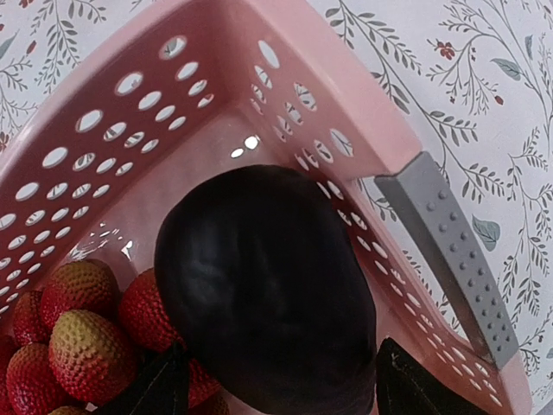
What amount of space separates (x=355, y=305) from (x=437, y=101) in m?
0.127

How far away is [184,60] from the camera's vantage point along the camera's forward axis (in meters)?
0.076

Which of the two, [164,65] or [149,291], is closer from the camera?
[164,65]

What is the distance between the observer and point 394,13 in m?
0.138

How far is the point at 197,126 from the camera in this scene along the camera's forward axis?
0.432ft

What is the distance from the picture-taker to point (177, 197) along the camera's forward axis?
0.136 m

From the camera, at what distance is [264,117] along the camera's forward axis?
0.115m

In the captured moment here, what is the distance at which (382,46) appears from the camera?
0.458 feet

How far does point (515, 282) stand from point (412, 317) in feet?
0.364

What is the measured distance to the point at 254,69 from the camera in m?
0.084

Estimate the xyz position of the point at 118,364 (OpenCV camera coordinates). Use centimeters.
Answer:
(-5.6, 5.6, 8.3)

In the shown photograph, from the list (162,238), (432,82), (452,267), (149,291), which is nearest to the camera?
(452,267)

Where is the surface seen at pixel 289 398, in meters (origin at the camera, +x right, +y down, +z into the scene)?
(0.004, 0.064, 0.083)

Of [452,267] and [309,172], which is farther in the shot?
[309,172]

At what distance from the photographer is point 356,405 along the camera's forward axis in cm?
9.4

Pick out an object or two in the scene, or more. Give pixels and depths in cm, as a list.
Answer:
- grey handle (449, 251): 6.3 cm

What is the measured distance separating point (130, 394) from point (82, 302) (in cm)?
6.7

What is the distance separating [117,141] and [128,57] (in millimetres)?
38
